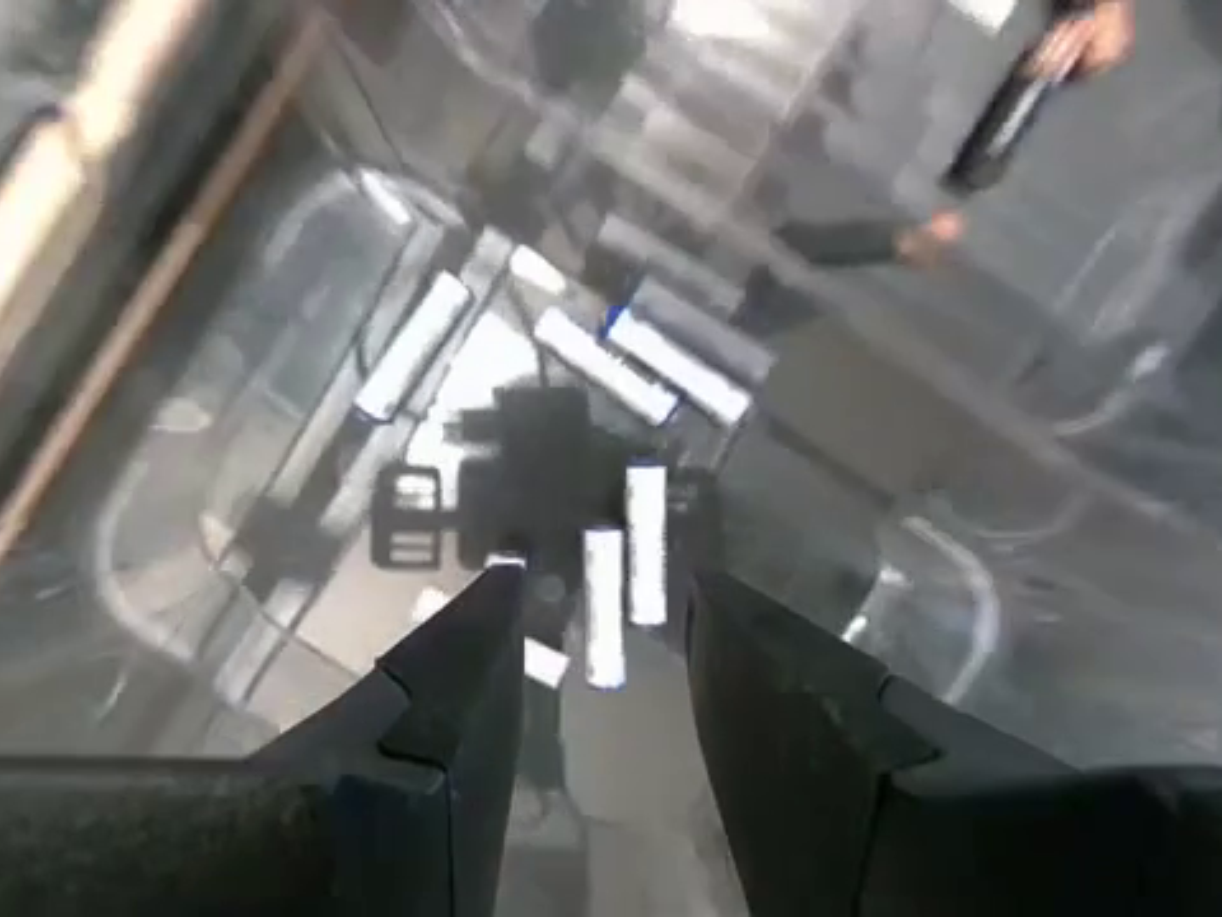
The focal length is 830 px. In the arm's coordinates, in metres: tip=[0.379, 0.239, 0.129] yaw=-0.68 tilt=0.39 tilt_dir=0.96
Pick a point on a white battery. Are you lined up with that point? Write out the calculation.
White battery: pixel (602, 538)
Going straight down, the gripper lands at: (585, 558)
Offset right in the image ~ 0.004 m
Offset up in the image ~ 0.005 m
Image right, in the arm's axes = (cos(yaw), sin(yaw)) = (cos(-0.68), sin(-0.68)) = (0.778, -0.629)
Image up, in the arm's axes = (-sin(yaw), cos(yaw)) = (0.629, 0.778)
Move = offset right * image right + offset up * image up = 0.004 * (0.778, -0.629) + 0.005 * (0.629, 0.778) = (0.006, 0.001) m
Goal = tip + move = (0.379, 0.239) + (0.006, 0.001) = (0.385, 0.240) m
Length of the move = sqrt(0.006**2 + 0.001**2) = 0.006 m
Lined up (within 0.02 m)? 0.006 < 0.02, so yes
